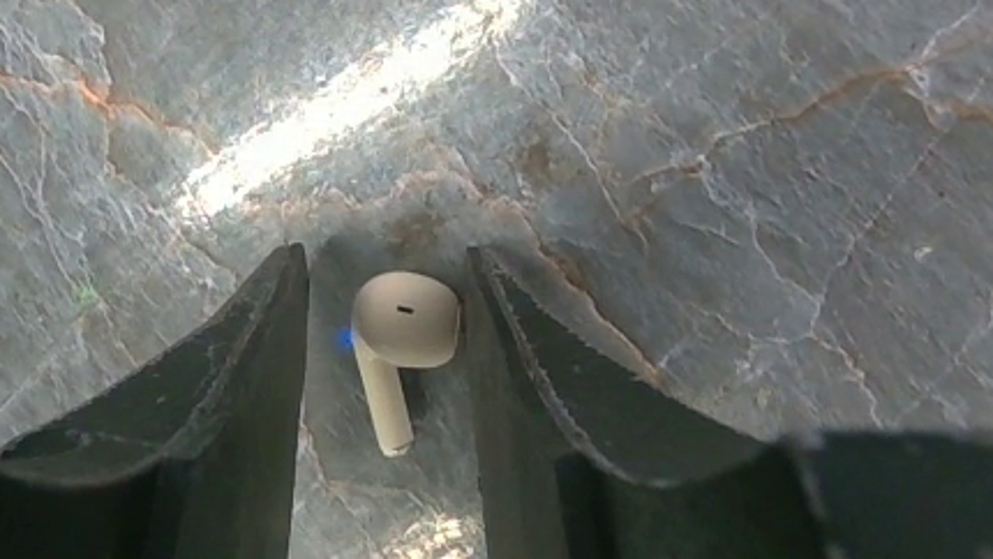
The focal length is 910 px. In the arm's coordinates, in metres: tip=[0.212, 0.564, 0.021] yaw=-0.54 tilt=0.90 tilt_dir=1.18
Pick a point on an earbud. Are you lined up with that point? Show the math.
Earbud: pixel (405, 317)
Going straight down, the gripper lands at: (385, 273)
Offset right in the picture ≈ 0.004 m
Offset up in the picture ≈ -0.007 m
Picture right, in the arm's axes = (cos(yaw), sin(yaw)) = (cos(-0.54), sin(-0.54)) = (0.858, -0.514)
Picture up, in the arm's axes = (-sin(yaw), cos(yaw)) = (0.514, 0.858)
Move = offset right · picture right + offset up · picture up = 0.004 · (0.858, -0.514) + (-0.007) · (0.514, 0.858) = (0.000, -0.008) m
Goal = tip + move = (0.212, 0.564) + (0.000, -0.008) = (0.212, 0.556) m
Distance to move = √(0.000² + (-0.008)²) = 0.008 m
Lined up (within 0.02 m)? 0.008 < 0.02, so yes
